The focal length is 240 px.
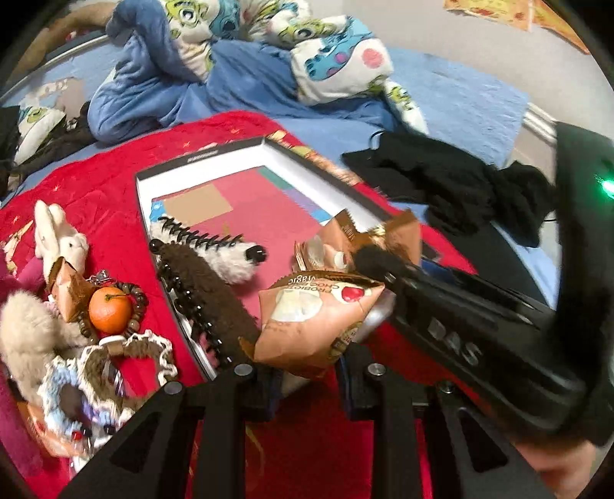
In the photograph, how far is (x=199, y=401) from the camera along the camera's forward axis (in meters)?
0.064

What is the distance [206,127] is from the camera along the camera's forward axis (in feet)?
1.518

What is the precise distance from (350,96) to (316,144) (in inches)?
15.20

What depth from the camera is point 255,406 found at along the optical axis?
6.4cm

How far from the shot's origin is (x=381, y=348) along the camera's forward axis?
0.169 metres

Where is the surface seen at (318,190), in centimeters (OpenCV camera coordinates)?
(1.4, -9.0, 28.4)

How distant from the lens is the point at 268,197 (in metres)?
0.271

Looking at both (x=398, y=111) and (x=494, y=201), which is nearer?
(x=494, y=201)

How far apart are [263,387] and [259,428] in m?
0.076

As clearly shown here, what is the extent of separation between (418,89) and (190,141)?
844 millimetres

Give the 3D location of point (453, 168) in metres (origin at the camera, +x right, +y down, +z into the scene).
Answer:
(0.246, -0.160, 0.318)

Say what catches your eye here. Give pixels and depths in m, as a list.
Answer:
- orange snack packet (315, 319): 0.077 m
- white furry clip (234, 261): 0.144 m
- black shallow box (200, 157): 0.288 m

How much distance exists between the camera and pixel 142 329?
14.8 cm

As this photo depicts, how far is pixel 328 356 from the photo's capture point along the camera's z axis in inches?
3.17

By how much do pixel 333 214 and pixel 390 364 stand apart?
172mm

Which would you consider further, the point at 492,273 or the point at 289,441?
the point at 492,273

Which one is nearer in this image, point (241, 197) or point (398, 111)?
point (241, 197)

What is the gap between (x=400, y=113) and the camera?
25.86 inches
